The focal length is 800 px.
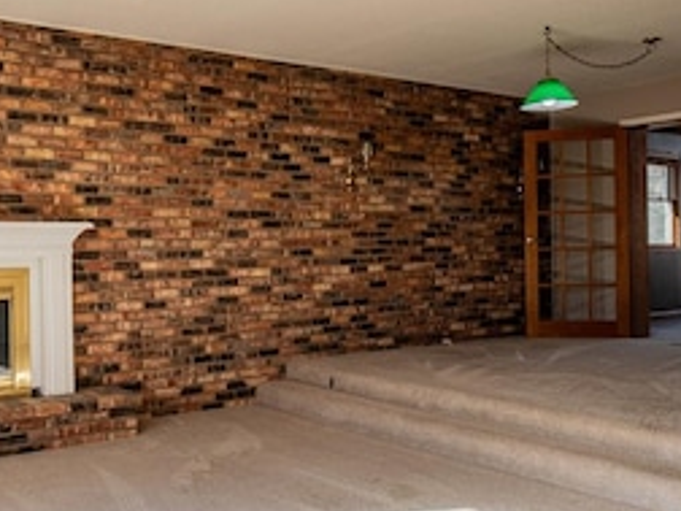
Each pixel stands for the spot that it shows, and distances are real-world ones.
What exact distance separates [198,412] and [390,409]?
1381mm

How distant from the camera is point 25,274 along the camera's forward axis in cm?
481

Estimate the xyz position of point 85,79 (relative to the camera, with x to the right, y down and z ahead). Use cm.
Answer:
(-171, -118, 516)

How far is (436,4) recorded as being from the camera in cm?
508

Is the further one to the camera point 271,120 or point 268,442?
point 271,120

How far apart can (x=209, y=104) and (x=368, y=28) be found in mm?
1243

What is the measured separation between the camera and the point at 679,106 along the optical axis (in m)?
8.02

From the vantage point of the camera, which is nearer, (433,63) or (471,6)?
(471,6)

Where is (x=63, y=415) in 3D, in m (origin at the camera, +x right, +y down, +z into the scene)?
(-1.70, 0.99, 4.71)

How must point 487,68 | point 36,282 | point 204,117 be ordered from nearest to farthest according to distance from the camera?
point 36,282 → point 204,117 → point 487,68

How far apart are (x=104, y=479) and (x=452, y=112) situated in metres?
4.96

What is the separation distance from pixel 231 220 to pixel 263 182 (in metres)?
0.43

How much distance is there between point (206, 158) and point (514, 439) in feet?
9.18

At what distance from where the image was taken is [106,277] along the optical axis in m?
5.29

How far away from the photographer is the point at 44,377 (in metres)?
4.88

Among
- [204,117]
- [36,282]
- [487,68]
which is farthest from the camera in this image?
[487,68]

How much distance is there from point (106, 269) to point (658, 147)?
8128mm

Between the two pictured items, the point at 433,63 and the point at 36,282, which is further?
the point at 433,63

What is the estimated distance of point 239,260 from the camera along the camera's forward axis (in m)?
6.10

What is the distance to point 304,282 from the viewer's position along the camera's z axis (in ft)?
21.5

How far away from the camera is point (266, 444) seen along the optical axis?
4963 mm

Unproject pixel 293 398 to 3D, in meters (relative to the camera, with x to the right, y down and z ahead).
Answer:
(-0.37, 1.03, 5.89)

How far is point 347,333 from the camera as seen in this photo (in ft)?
22.6
